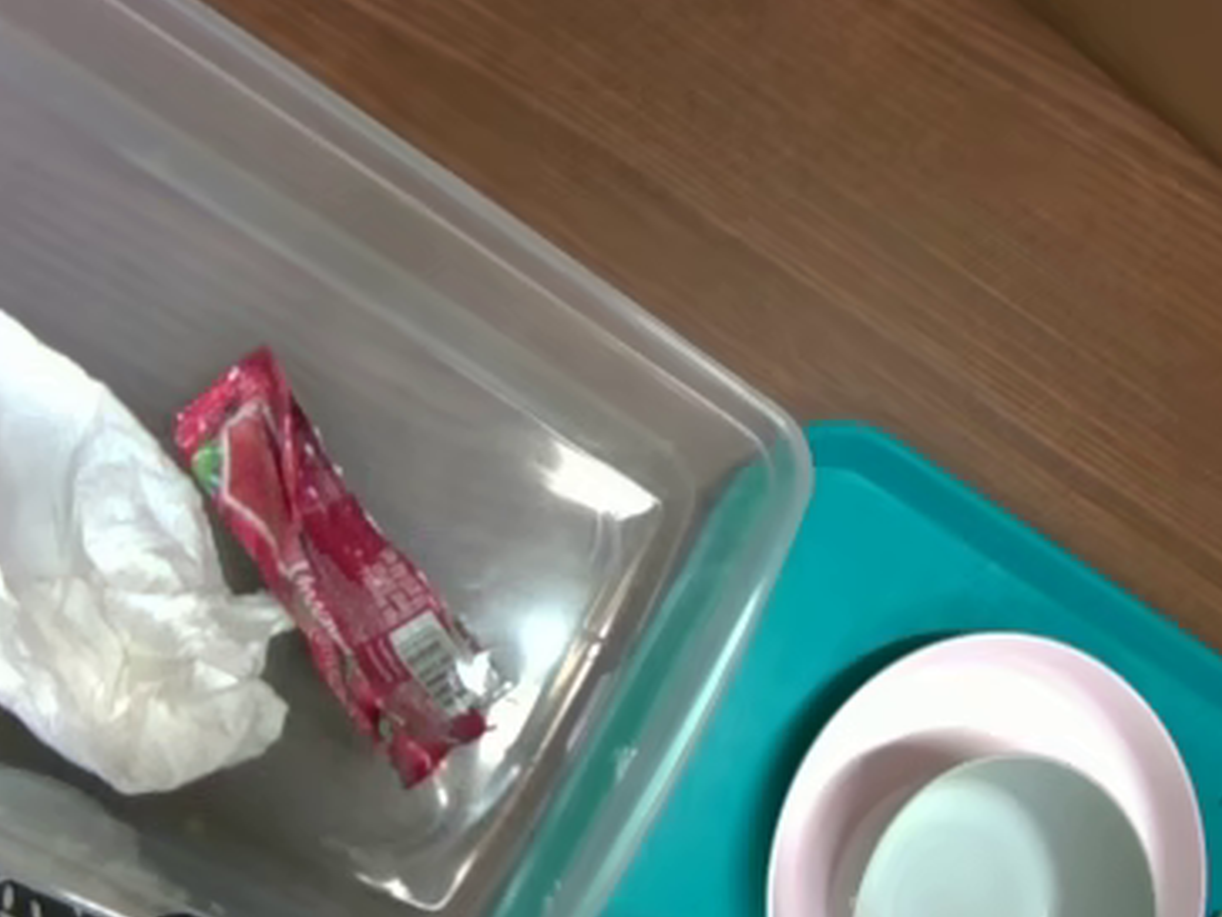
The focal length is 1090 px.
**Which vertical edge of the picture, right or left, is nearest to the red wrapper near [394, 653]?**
Left.

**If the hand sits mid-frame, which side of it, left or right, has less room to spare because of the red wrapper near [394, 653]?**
Left.

